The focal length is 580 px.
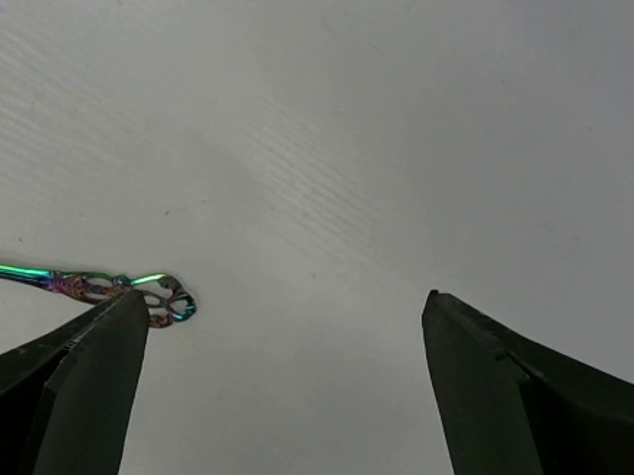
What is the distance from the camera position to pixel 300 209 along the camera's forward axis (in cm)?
26.7

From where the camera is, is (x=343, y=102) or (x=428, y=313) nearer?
(x=428, y=313)

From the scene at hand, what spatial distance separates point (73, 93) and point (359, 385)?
0.634 ft

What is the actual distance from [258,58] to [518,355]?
0.615 ft

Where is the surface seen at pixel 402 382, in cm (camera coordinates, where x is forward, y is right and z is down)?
(30.0, 4.3, 7.5)

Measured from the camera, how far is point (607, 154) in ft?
0.995

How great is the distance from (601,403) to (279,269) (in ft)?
0.659

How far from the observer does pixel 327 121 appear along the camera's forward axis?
0.261 metres

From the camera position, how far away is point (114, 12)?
22.8cm

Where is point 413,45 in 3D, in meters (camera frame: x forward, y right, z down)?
(0.264, 0.044, -0.088)

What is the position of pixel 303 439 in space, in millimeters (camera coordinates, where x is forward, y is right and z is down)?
(292, -7, 102)

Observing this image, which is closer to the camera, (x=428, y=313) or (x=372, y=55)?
(x=428, y=313)

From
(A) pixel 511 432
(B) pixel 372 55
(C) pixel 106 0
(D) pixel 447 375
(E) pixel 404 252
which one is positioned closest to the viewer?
(A) pixel 511 432

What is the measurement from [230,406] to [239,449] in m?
0.024

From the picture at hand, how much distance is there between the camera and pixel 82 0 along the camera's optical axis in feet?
0.736

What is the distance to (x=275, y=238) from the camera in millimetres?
266

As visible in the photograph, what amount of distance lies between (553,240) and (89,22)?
247 mm

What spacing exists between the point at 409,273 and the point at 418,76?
0.095 meters

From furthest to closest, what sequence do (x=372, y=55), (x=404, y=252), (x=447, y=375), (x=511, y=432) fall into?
(x=404, y=252) > (x=372, y=55) > (x=447, y=375) > (x=511, y=432)

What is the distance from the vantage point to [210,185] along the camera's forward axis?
25.3 cm

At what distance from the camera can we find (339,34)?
0.254m

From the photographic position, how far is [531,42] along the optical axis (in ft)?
0.916
